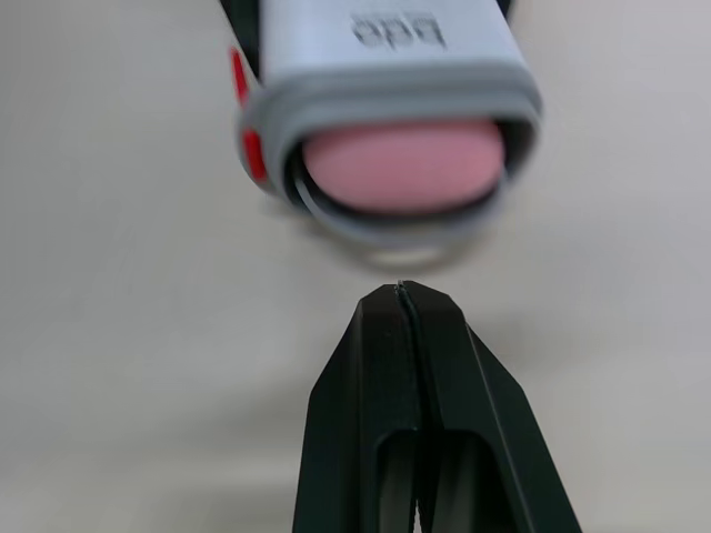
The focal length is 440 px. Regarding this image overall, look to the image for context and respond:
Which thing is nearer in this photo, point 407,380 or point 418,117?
point 407,380

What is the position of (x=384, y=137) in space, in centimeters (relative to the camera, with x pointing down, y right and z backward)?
(-2.6, 0.5, -8.8)

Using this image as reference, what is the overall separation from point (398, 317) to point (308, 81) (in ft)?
0.163

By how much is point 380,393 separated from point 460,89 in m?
0.063

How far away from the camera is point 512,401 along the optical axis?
0.204 ft

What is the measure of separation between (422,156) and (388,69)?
1.9cm

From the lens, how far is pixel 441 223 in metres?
0.106

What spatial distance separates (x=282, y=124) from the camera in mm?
89

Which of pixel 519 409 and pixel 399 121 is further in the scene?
pixel 399 121

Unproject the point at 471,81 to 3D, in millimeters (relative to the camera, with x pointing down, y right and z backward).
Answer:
(-38, 23, -89)

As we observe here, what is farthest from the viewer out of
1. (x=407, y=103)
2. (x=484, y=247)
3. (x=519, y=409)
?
(x=484, y=247)

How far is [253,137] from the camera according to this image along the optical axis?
0.333ft

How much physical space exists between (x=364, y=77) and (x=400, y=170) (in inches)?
0.78

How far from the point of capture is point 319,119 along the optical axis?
86 mm

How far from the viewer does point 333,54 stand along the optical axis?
3.49 inches

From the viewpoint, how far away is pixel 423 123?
0.089 m

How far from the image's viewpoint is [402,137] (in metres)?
0.088

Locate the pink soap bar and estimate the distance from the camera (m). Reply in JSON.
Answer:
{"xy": [406, 163], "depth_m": 0.089}
